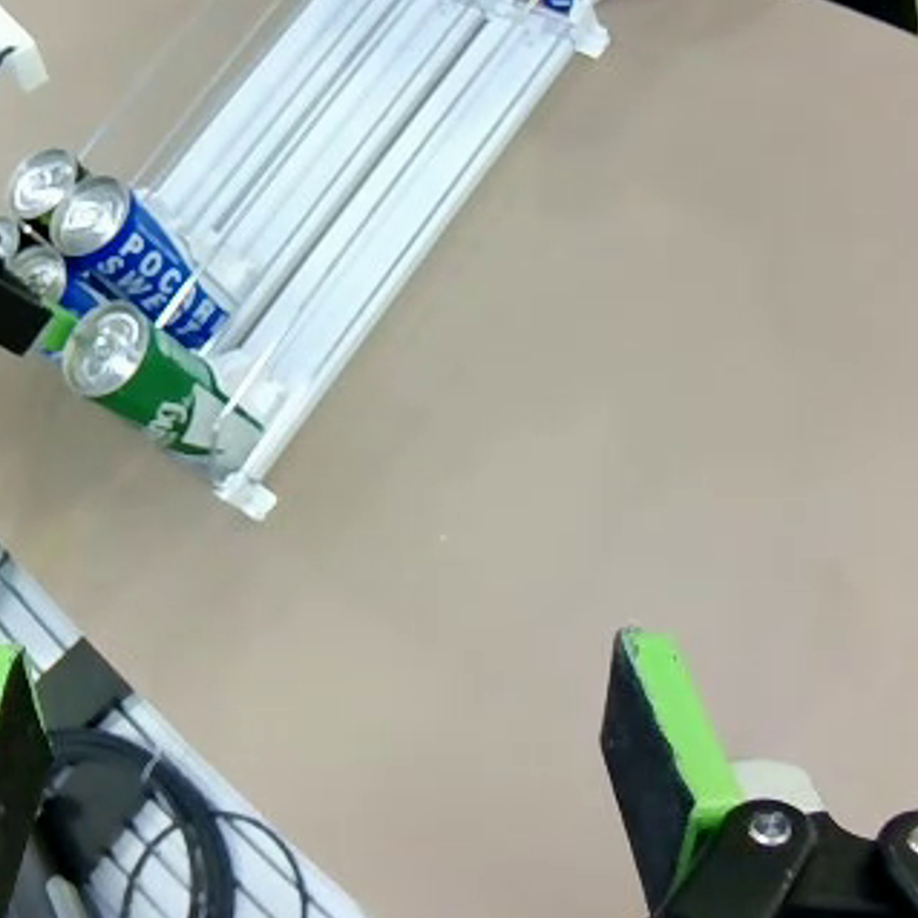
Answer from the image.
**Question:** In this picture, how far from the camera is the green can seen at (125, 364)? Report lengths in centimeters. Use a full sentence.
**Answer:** In this image, the depth of the green can seen at (125, 364) is roughly 51.0 centimeters.

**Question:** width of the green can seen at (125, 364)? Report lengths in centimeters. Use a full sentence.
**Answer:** Measured across, the green can seen at (125, 364) comes to 4.6 centimeters.

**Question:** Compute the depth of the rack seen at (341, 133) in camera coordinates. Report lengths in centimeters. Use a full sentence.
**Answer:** The distance from the camera to the rack seen at (341, 133) is 69.6 centimeters.

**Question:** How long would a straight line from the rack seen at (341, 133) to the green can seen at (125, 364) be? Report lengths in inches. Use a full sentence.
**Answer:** A straight line from the rack seen at (341, 133) to the green can seen at (125, 364) would be 10.3 inches long.

